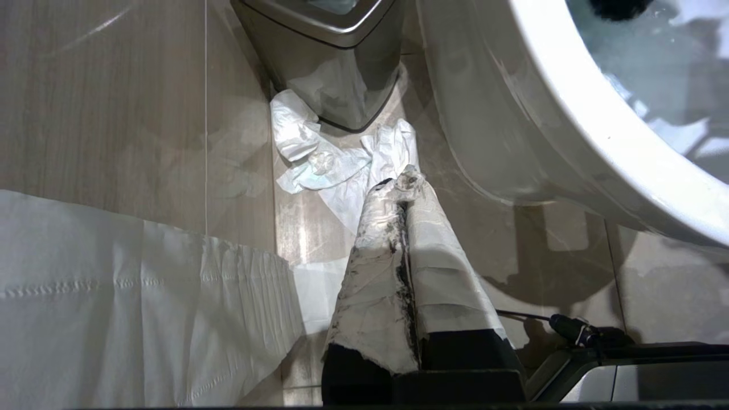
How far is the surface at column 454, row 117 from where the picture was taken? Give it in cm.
It's roughly 66.3 cm from the lens.
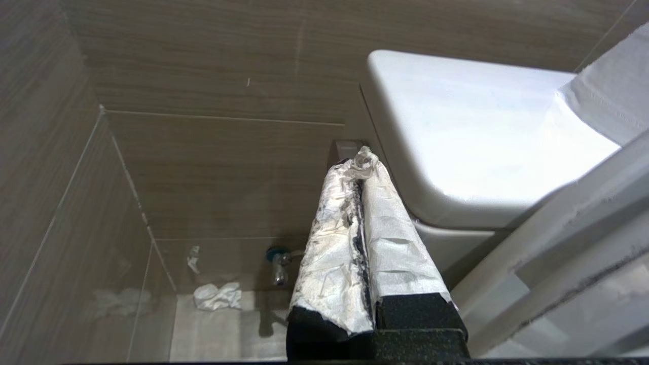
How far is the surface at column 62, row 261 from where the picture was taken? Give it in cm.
It's roughly 39.5 cm from the lens.
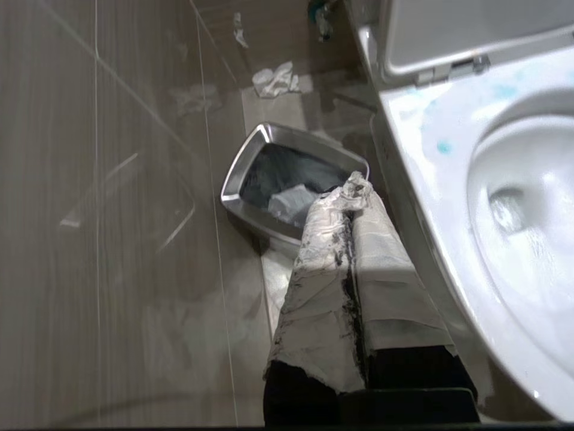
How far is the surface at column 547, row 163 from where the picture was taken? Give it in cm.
It's roughly 40.7 cm from the lens.
